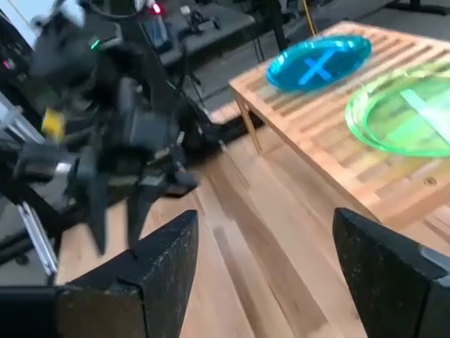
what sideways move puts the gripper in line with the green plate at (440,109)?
193 millimetres right, approximately.
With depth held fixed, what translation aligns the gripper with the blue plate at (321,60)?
Adjust 119 millimetres right and 49 millimetres up.
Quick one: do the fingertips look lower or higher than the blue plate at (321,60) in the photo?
The fingertips are lower in the photo.
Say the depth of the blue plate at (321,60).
The depth is 483 millimetres.
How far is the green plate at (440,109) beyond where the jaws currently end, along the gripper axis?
Close to 214 millimetres.
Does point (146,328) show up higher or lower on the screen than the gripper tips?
Point (146,328) is lower in the picture.
